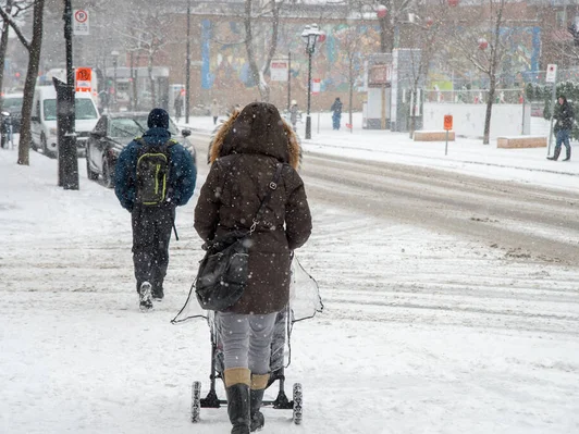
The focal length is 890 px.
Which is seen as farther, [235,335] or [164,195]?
[164,195]

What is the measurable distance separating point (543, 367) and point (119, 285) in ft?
15.2

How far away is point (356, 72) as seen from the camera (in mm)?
66664

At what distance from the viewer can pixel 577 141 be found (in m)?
33.7

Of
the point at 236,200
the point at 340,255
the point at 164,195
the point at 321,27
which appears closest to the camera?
the point at 236,200

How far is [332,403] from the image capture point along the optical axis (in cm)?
548

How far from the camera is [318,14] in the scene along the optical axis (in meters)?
71.3

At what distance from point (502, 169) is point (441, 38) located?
2336 cm

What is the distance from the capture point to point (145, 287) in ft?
26.0

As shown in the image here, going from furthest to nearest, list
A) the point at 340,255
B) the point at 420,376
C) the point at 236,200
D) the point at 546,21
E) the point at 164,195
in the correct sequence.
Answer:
the point at 546,21 → the point at 340,255 → the point at 164,195 → the point at 420,376 → the point at 236,200

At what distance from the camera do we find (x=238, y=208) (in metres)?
4.56

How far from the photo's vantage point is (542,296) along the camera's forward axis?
8730 mm

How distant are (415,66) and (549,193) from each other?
2618 centimetres

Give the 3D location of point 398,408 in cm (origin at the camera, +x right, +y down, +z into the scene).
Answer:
(66, 116, 538)

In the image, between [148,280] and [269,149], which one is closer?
[269,149]

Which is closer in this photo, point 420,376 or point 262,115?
point 262,115

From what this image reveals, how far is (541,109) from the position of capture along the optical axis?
34.8m

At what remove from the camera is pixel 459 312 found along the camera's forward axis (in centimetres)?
804

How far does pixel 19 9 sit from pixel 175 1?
45.7 metres

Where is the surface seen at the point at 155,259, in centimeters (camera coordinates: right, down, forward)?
(-122, 38, 801)

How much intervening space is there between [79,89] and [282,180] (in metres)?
22.6

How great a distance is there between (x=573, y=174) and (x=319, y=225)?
422 inches

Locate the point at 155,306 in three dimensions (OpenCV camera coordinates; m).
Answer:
(-1.24, 0.82, 8.16)
